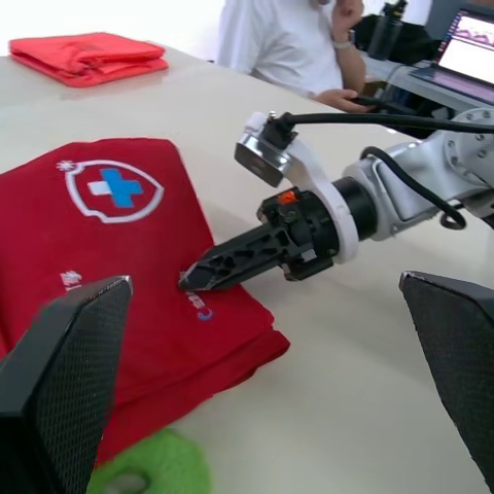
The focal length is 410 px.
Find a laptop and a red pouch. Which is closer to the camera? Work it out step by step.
Laptop: at (487, 54), depth ≈ 141.8 cm
Red pouch: at (81, 61), depth ≈ 61.1 cm
Comparison: 61.1 < 141.8
Answer: red pouch
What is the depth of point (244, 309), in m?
0.25
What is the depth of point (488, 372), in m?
0.07
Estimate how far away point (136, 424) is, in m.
0.19
